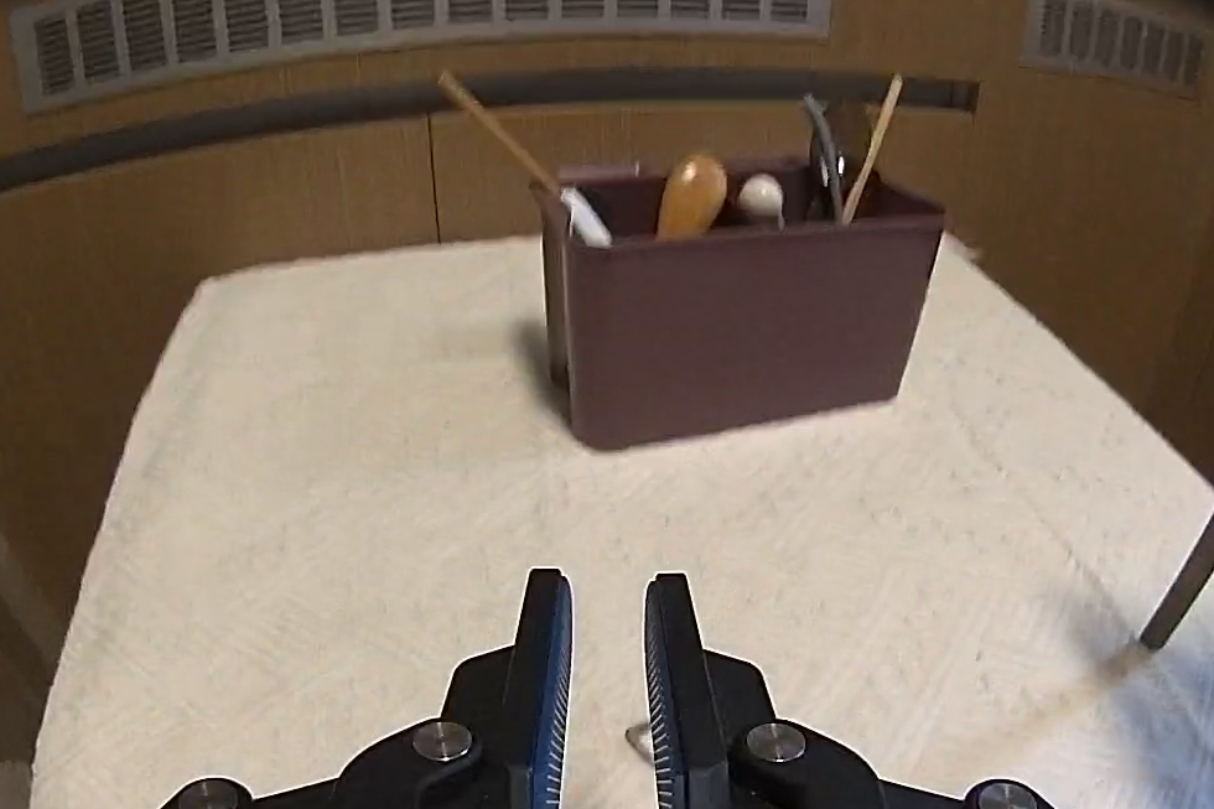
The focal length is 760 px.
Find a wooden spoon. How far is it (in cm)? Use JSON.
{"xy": [699, 187], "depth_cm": 34.9}
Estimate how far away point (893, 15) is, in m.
0.499
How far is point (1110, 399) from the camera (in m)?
0.385
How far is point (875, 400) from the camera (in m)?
0.378
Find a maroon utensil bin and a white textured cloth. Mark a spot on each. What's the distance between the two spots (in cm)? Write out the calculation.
Maroon utensil bin: at (733, 327), depth ≈ 32.5 cm
White textured cloth: at (348, 472), depth ≈ 33.0 cm
Difference in the image plane ≈ 18.3 cm
Depth difference = 33.0 − 32.5 = 0.5 cm
Distance = √(difference in the image plane² + depth difference²) = √(18.3² + 0.5²) = 18.3 cm
